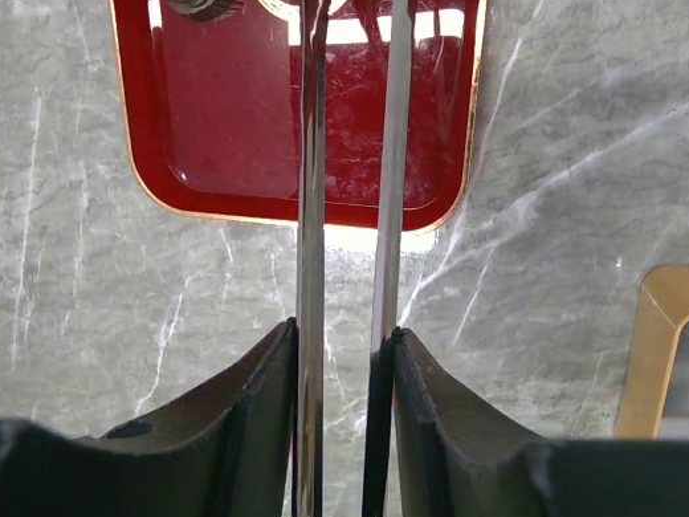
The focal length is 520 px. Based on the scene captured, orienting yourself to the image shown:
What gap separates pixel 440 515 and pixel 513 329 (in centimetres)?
22.1

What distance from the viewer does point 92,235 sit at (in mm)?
314

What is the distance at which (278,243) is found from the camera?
0.284 m

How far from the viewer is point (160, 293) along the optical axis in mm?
316

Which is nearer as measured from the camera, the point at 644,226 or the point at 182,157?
the point at 644,226

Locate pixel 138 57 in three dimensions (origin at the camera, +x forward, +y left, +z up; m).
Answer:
(0.256, 0.099, 0.097)

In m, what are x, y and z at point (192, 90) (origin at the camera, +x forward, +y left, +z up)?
(0.265, 0.076, 0.084)

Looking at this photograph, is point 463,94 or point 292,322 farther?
point 463,94

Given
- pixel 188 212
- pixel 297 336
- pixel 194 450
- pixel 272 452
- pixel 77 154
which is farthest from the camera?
pixel 77 154

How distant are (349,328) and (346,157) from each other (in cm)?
9.5

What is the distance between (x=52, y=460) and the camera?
0.040 metres

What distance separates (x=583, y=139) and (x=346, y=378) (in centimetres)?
17.9

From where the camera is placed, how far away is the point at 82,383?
0.360 meters

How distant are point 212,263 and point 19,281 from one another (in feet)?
0.468

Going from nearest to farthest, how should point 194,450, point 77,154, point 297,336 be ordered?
point 194,450
point 297,336
point 77,154

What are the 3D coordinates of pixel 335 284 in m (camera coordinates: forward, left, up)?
(0.284, 0.005, -0.014)

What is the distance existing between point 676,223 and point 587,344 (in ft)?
0.236

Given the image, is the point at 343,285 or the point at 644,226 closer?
the point at 644,226

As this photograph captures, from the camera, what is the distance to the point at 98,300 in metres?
0.331

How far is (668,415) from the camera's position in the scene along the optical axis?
25.8 cm

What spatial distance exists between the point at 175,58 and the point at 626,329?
0.261 meters

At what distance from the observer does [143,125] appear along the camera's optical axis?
0.874ft

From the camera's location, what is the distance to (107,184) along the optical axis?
11.79 inches
